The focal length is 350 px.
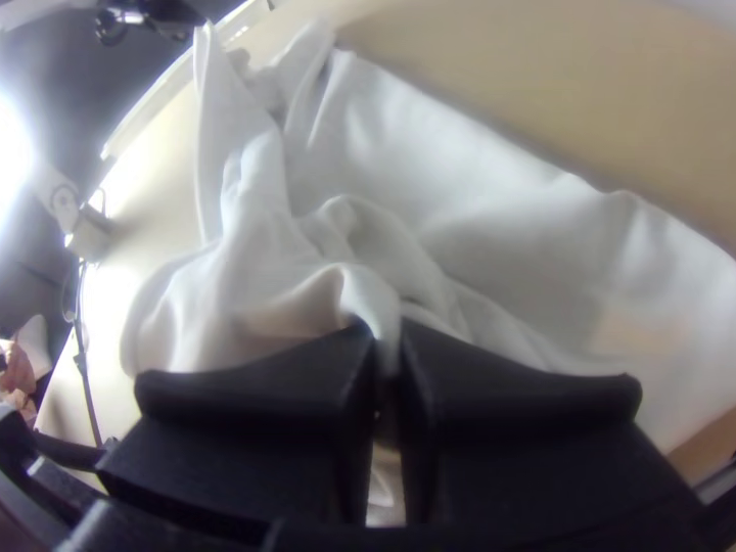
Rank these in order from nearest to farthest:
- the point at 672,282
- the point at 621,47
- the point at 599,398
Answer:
the point at 599,398 → the point at 672,282 → the point at 621,47

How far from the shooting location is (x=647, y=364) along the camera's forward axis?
0.124 m

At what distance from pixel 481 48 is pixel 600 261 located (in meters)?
0.228

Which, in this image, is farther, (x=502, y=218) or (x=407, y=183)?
(x=407, y=183)

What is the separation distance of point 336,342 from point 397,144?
185mm

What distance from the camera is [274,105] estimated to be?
0.972 ft

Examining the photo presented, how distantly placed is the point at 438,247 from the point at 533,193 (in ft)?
0.187

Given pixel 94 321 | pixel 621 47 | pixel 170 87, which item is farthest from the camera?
pixel 170 87

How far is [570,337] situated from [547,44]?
0.253 metres

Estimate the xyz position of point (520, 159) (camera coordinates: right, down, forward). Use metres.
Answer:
(0.084, -0.062, 0.172)

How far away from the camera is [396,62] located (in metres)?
0.296

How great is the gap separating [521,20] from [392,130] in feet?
0.648

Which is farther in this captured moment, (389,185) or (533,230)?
(389,185)

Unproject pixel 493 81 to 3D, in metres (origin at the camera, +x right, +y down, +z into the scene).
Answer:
(0.099, -0.153, 0.235)

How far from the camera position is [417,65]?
281 millimetres

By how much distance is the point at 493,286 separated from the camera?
162mm

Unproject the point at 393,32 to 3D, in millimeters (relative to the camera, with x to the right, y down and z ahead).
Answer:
(25, -276, 329)

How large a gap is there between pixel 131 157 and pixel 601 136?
737mm

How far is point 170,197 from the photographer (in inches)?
14.75

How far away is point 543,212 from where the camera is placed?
0.507ft

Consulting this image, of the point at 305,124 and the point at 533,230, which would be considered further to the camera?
the point at 305,124

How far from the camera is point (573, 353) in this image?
0.143m

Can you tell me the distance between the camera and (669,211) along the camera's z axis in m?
0.142
